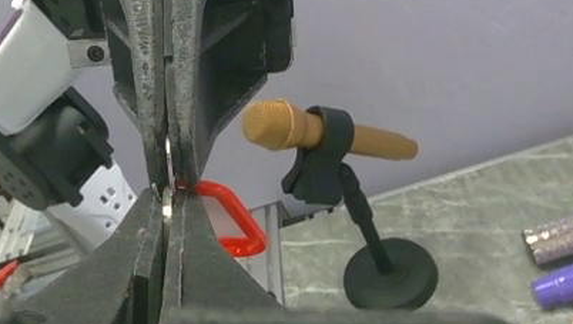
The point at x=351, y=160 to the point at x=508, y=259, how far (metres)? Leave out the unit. 0.238
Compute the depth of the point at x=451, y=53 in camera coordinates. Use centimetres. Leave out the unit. 80.6
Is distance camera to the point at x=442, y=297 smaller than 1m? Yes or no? Yes.
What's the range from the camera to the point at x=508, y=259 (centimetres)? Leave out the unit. 74.6
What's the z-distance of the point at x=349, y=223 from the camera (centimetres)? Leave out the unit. 87.5
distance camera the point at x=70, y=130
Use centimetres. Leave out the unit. 50.1
